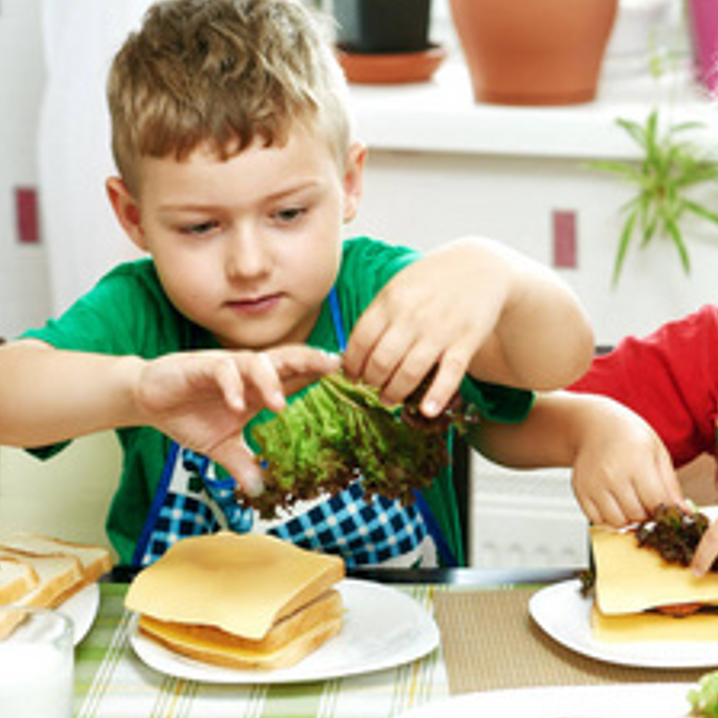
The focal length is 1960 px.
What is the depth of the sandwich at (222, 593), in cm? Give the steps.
Edge pixels: (127, 590), (343, 611)
Physical span ≈ 16.0 cm
Apparent span = √((343 - 127)² + (611 - 590)²) = 217 px
Depth = focal length · physical span / apparent span = 1960 · 16.0 / 217 = 144.5 cm
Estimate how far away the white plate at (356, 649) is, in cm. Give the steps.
Edge pixels: (145, 665), (433, 612)
Physical span ≈ 21.9 cm
Apparent span = √((433 - 145)² + (665 - 612)²) = 293 px
Depth = focal length · physical span / apparent span = 1960 · 21.9 / 293 = 146.5 cm
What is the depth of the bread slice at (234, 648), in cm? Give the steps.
Edge pixels: (137, 633), (343, 607)
Physical span ≈ 15.2 cm
Apparent span = √((343 - 137)² + (633 - 607)²) = 208 px
Depth = focal length · physical span / apparent span = 1960 · 15.2 / 208 = 143.2 cm
